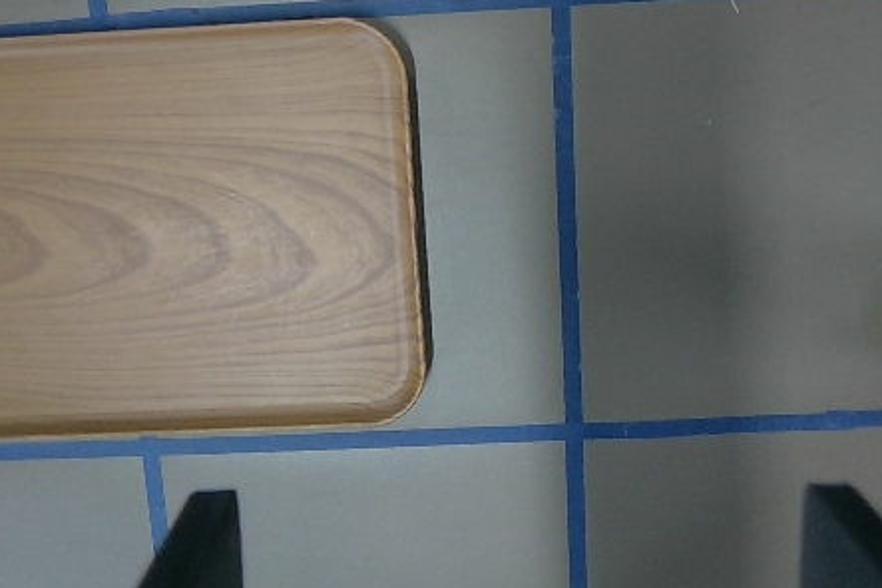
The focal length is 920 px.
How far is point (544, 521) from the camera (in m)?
0.527
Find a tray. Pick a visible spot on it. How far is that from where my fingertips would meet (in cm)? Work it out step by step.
Where the fingertips would meet: at (514, 509), depth ~ 16.0 cm
Tray: at (148, 230), depth ~ 50.4 cm
Forward = object depth - fingertip depth = 50.4 - 16.0 = 34.4 cm
Right of the fingertips ~ -17.5 cm
Down from the fingertips ~ -2.8 cm
Straight-line distance = sqrt(forward**2 + right**2 + down**2) = sqrt(34.4**2 + (-17.5)**2 + (-2.8)**2) = 38.7 cm
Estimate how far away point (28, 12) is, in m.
0.488
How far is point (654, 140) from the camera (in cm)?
48.7
